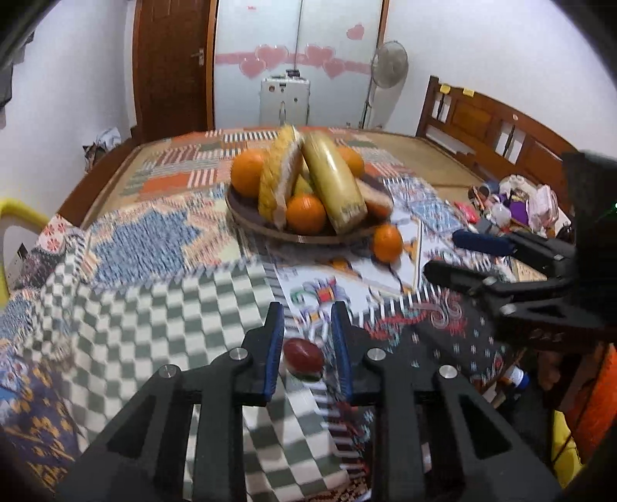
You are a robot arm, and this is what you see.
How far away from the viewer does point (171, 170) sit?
Roughly 74.9cm from the viewpoint.

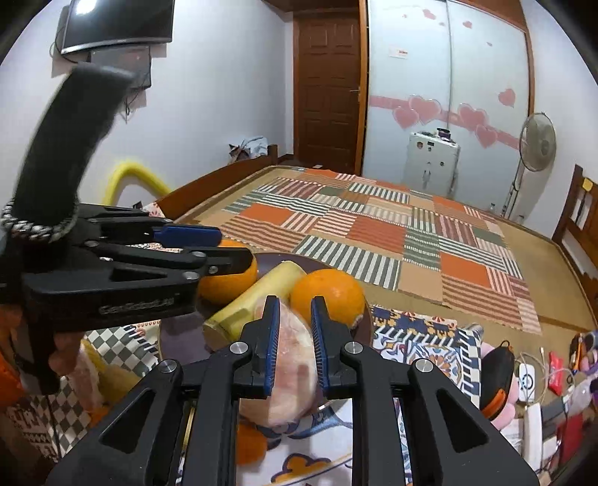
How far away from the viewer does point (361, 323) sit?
Roughly 18.9cm from the viewpoint.

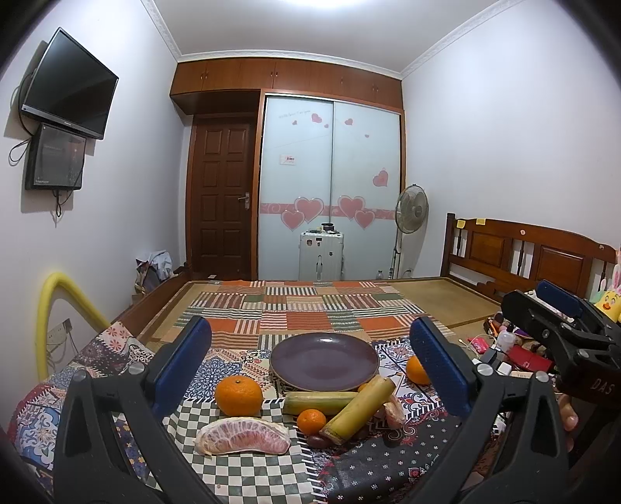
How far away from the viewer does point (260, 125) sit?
Roughly 204.3cm from the viewpoint.

